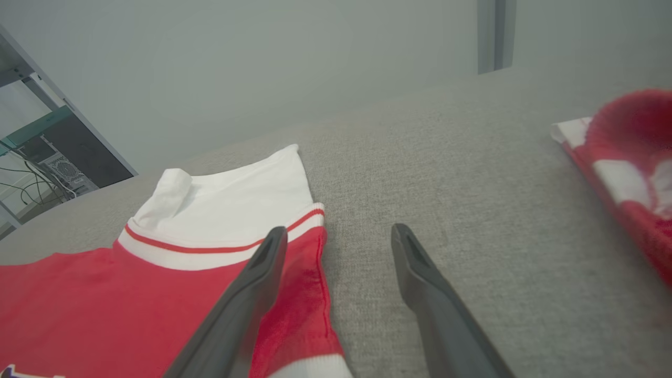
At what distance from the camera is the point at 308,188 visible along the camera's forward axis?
0.182m

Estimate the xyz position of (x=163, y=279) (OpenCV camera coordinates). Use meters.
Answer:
(-0.107, 0.057, 0.158)

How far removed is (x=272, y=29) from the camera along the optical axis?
0.468 meters

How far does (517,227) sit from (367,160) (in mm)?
109

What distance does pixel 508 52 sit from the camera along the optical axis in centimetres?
45.5

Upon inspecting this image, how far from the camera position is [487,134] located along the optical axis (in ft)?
0.593

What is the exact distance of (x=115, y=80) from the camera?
53.3 cm

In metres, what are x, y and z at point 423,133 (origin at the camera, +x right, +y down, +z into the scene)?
(0.072, -0.044, 0.208)

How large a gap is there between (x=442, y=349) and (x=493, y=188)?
0.353 ft

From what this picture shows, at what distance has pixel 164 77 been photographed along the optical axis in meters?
0.531

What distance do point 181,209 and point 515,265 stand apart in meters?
0.226

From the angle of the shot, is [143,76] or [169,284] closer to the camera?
[169,284]

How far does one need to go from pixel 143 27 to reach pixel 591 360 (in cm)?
68.8

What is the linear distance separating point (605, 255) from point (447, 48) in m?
0.474

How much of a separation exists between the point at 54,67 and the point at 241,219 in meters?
0.679

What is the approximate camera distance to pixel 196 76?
529 millimetres

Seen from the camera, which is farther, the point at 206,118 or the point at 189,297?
the point at 206,118

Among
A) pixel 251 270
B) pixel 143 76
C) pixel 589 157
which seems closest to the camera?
pixel 251 270

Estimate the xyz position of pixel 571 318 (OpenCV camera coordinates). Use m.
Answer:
(0.083, 0.046, 0.088)

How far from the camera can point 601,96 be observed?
0.571 ft

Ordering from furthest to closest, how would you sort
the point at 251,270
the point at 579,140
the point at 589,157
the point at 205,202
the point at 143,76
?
1. the point at 143,76
2. the point at 205,202
3. the point at 579,140
4. the point at 589,157
5. the point at 251,270

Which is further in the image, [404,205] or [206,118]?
[206,118]

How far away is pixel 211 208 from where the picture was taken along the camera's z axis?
0.198 metres
